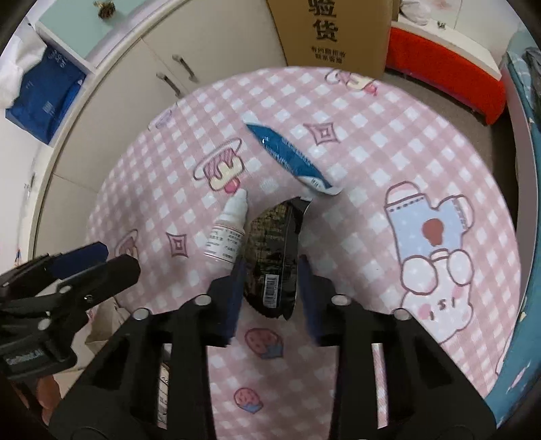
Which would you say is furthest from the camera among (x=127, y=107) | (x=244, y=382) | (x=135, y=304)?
(x=127, y=107)

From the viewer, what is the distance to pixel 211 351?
14.1 cm

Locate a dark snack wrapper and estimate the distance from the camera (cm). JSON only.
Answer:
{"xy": [270, 250], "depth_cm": 12.4}

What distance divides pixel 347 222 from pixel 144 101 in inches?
21.83

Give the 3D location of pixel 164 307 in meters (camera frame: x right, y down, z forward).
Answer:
(-0.102, 0.093, 0.161)

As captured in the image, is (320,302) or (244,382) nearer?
(320,302)

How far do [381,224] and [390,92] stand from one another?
0.417ft

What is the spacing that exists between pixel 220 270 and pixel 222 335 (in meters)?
0.095

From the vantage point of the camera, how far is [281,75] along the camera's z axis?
0.188m

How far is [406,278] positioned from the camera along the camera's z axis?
119 millimetres

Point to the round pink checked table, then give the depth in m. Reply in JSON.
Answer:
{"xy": [372, 162], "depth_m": 0.144}

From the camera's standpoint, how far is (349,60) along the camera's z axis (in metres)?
0.655

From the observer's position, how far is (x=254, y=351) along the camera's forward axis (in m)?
0.133

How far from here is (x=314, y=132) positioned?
0.163 metres

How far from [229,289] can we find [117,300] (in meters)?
0.201

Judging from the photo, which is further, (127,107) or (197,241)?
(127,107)

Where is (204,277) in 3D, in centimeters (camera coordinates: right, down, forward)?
(-5.5, 5.6, 15.8)

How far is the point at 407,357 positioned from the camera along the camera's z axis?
4.3 centimetres

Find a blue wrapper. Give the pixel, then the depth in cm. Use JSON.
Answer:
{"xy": [287, 152], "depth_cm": 15.2}

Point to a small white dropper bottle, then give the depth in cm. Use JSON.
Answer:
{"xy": [227, 233], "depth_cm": 13.6}

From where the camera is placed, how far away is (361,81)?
163 millimetres
